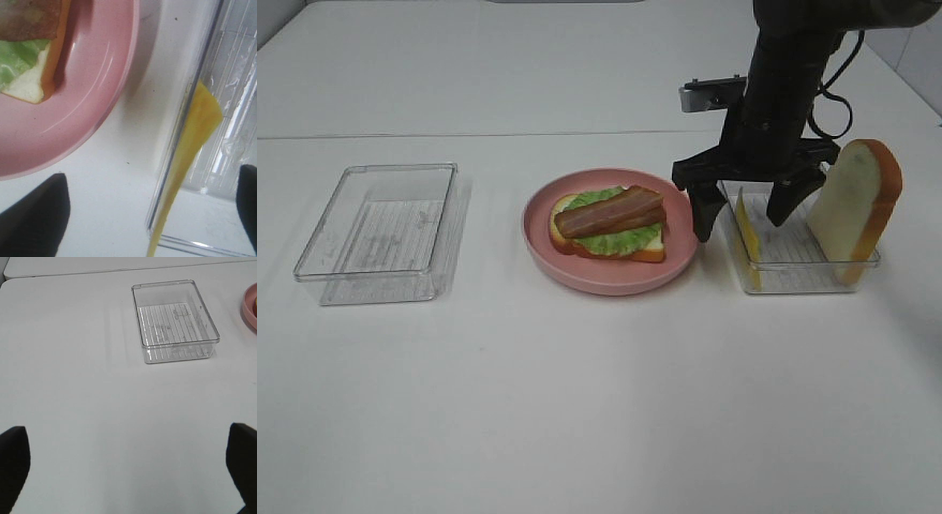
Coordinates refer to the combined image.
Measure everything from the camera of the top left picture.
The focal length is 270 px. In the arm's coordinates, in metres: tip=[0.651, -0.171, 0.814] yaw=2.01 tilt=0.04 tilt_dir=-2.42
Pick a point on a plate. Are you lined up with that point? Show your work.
Plate: pixel (84, 97)
Where the gripper would land: (147, 133)
Offset right in the image ≈ -0.040 m
Offset up in the image ≈ 0.027 m
Image right, in the arm's axes = (cos(yaw), sin(yaw)) = (cos(2.01), sin(2.01)) = (-0.425, 0.905)
Image up, in the arm's axes = (-sin(yaw), cos(yaw)) = (-0.905, -0.425)
Move = offset right · image right + offset up · image up = -0.040 · (-0.425, 0.905) + 0.027 · (-0.905, -0.425) = (-0.007, -0.048) m
New position = tip + move = (0.651, -0.171) + (-0.007, -0.048) = (0.644, -0.219) m
Distance to move = √((-0.007)² + (-0.048)²) = 0.049 m
Lined up (within 0.02 m)? 0.049 ≥ 0.02, so no
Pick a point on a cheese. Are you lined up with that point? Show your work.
Cheese: pixel (192, 145)
Where the gripper would land: (147, 133)
Offset right in the image ≈ 0.016 m
Offset up in the image ≈ 0.025 m (measured in the arm's xy plane; from this camera angle, the point appears below the landing spot)
Image right, in the arm's axes = (cos(yaw), sin(yaw)) = (cos(2.01), sin(2.01)) = (-0.425, 0.905)
Image up, in the arm's axes = (-sin(yaw), cos(yaw)) = (-0.905, -0.425)
Move = offset right · image right + offset up · image up = 0.016 · (-0.425, 0.905) + 0.025 · (-0.905, -0.425) = (-0.029, 0.004) m
New position = tip + move = (0.651, -0.171) + (-0.029, 0.004) = (0.622, -0.167) m
Distance to move = √((-0.029)² + 0.004²) = 0.029 m
Lined up (within 0.02 m)? 0.029 ≥ 0.02, so no
